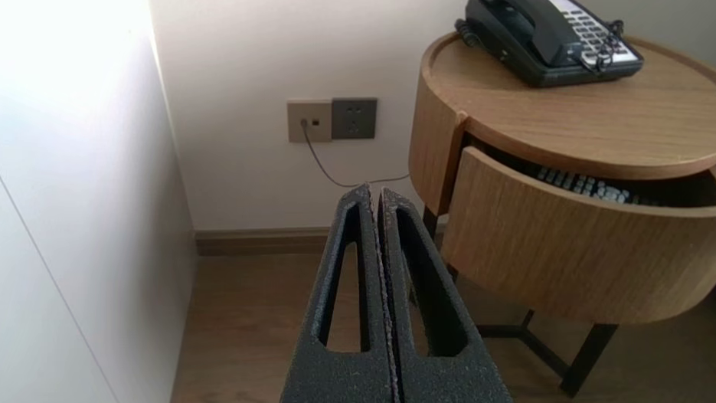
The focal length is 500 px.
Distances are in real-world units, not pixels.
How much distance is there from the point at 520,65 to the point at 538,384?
64.5cm

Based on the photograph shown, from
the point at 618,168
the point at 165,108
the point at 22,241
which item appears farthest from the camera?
the point at 165,108

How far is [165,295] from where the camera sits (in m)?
0.887

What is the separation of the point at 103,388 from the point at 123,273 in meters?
0.157

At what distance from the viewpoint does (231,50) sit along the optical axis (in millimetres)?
867

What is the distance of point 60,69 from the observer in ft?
1.629

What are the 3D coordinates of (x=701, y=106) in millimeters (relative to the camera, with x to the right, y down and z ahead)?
(415, -114, 617)

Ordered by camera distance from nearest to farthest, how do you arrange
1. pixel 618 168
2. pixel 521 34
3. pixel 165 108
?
pixel 618 168
pixel 521 34
pixel 165 108

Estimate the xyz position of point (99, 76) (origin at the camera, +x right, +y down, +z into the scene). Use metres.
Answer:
(-0.320, -0.154, 0.601)

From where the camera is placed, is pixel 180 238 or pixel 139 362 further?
pixel 180 238

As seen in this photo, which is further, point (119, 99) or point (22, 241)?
point (119, 99)

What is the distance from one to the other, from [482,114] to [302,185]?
0.590 meters

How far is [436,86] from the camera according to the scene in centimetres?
62.8

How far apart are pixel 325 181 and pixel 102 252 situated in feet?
1.861

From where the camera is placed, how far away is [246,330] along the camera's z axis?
1.036m

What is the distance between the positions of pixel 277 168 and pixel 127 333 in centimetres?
48.1

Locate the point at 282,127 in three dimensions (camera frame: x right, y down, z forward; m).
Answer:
(-0.151, -0.146, 0.987)

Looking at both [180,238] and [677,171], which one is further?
[180,238]

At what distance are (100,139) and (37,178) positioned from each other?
0.550 ft

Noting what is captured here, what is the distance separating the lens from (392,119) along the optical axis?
1.012 metres

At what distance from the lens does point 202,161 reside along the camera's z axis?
101.8 cm

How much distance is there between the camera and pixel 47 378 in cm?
45.4

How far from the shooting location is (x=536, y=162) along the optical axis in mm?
540
